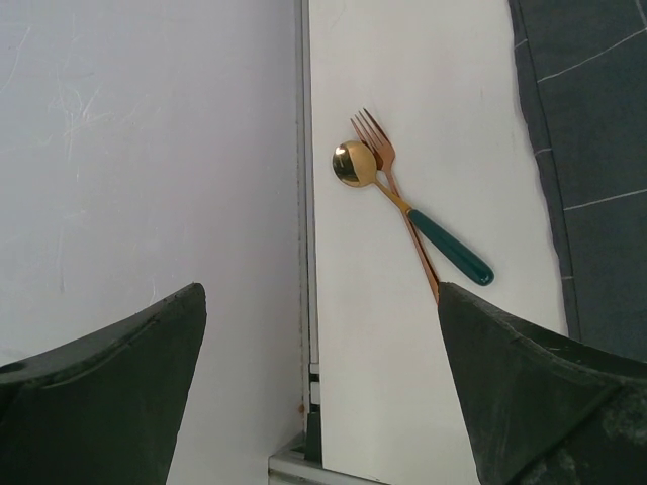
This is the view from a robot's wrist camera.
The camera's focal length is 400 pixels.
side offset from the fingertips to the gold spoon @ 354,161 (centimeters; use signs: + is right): +2.9
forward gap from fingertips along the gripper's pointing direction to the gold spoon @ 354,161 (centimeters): 20.4
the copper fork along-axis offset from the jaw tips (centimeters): 23.5
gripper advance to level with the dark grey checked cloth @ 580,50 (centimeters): 18.7
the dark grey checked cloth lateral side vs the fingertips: right
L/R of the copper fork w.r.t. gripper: right
